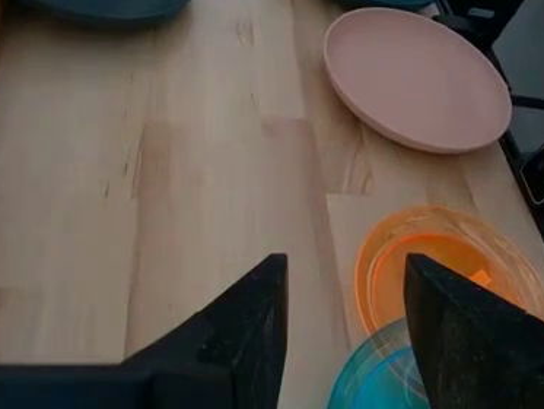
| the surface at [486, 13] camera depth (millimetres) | 757 |
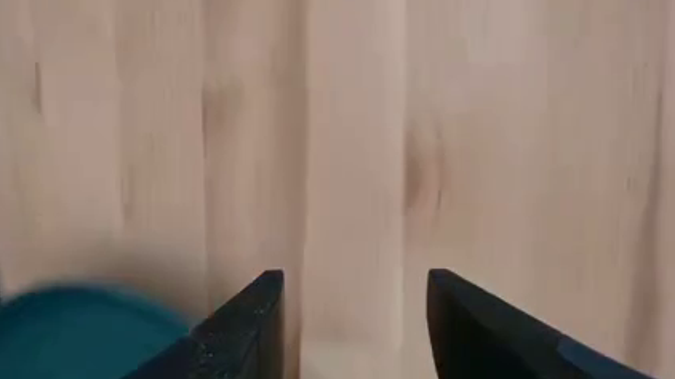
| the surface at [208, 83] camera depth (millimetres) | 235 |
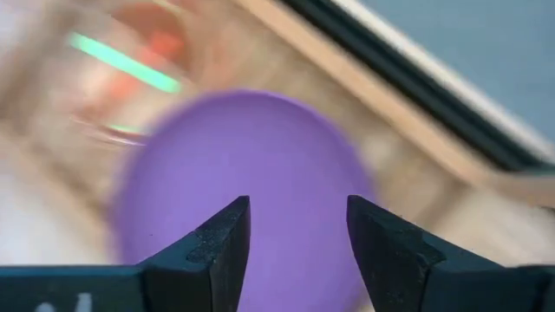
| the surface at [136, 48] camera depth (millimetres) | 257 |
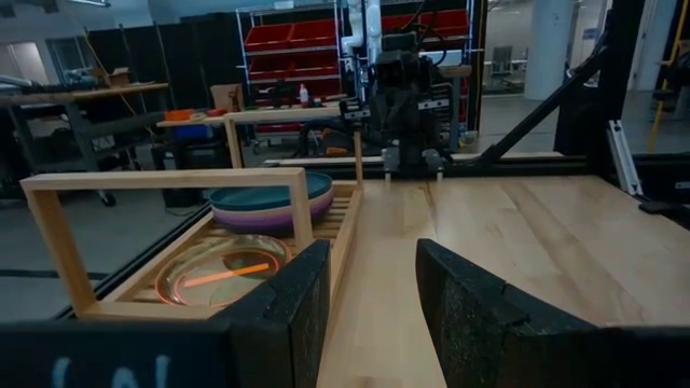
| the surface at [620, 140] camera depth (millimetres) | 637 |
